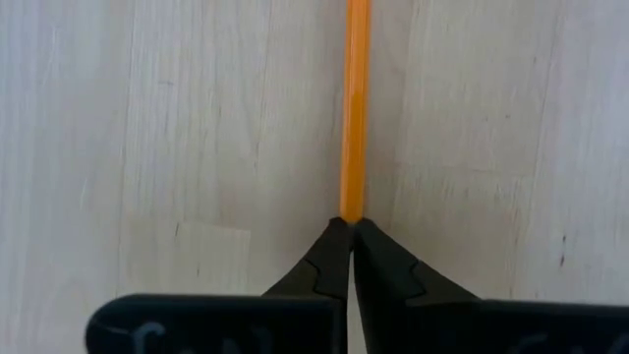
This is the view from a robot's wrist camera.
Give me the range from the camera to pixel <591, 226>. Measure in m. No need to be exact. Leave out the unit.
0.10
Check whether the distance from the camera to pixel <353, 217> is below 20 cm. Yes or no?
Yes
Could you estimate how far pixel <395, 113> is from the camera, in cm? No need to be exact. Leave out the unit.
10
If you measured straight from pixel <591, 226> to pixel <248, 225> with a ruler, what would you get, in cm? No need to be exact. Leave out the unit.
11
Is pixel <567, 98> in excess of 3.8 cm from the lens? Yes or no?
Yes
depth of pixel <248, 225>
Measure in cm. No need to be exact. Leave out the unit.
10
